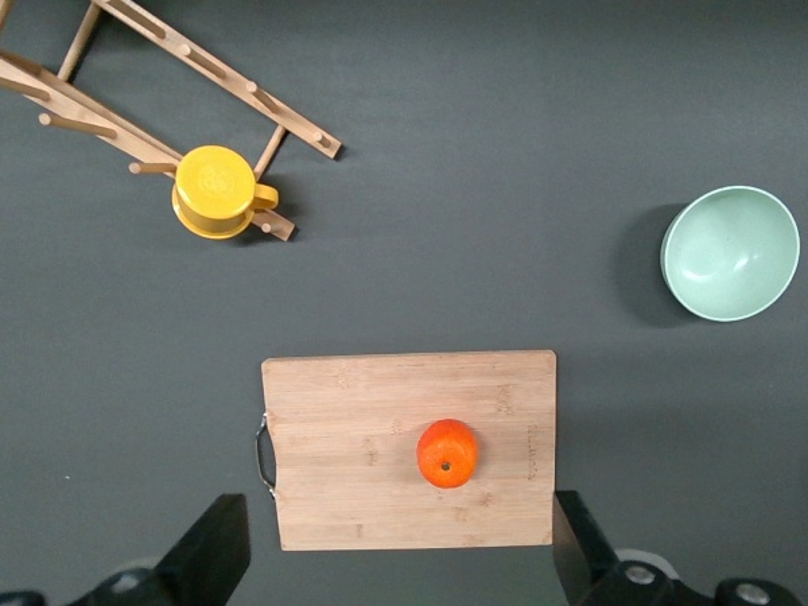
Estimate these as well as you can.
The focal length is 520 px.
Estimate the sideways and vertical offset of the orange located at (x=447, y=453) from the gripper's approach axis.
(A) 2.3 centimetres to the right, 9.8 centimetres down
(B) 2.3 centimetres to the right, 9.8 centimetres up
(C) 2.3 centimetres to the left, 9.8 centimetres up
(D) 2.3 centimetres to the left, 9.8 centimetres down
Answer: (A)
